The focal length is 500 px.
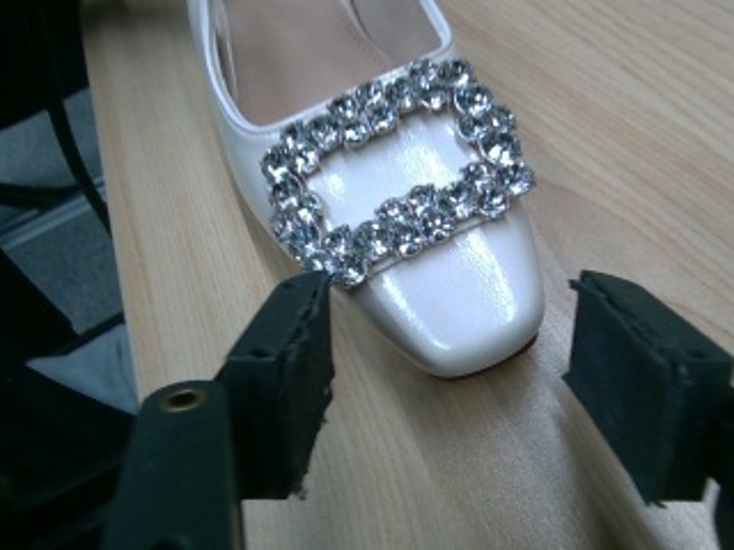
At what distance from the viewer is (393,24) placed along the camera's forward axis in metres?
0.150

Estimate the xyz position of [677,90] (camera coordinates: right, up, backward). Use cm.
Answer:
(10.0, 6.0, -15.2)

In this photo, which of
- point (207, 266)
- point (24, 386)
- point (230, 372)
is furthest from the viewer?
point (24, 386)

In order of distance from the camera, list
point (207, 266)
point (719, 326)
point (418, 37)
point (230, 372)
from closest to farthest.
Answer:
point (230, 372) < point (719, 326) < point (418, 37) < point (207, 266)

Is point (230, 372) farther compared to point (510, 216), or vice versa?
point (510, 216)

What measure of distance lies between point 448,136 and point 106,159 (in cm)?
16.0

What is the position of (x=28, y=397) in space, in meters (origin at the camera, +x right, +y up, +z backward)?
(-0.142, -0.052, -0.221)

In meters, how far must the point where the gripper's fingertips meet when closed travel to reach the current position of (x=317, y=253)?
0.032

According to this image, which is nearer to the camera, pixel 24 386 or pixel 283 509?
pixel 283 509

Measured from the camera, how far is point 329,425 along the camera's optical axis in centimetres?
12.4

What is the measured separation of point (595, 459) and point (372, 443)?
0.050 m

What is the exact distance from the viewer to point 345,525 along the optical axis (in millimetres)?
110

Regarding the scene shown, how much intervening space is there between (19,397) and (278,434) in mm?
200

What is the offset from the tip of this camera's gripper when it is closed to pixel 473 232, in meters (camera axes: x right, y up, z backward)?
(0.006, 0.016, 0.000)

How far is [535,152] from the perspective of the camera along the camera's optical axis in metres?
0.154

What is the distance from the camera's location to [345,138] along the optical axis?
0.117 m

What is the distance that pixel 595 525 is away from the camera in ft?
0.318

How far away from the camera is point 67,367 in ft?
0.851

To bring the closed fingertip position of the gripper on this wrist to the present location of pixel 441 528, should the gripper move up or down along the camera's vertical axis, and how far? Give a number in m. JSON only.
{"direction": "down", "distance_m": 0.047}

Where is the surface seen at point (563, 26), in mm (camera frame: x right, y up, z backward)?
(75, 95, -183)

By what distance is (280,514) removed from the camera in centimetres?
11.5

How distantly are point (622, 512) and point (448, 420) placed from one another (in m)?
0.041

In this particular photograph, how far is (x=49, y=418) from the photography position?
0.720 feet

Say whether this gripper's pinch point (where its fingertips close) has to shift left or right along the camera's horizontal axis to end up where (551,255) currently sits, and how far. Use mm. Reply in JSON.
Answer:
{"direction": "right", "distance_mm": 32}

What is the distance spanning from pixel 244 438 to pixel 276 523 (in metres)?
0.054

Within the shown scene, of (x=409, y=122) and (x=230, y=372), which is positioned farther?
(x=409, y=122)

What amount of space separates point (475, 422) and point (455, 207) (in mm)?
50
